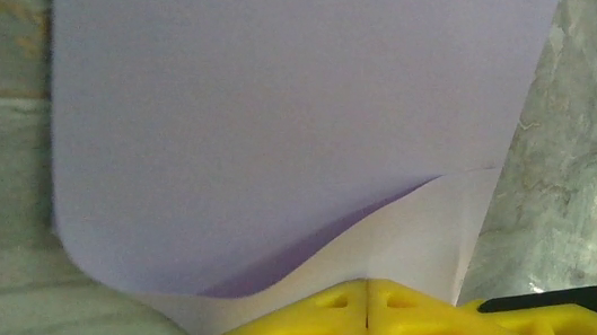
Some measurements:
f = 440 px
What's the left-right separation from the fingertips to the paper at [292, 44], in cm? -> 1.0 cm to the left
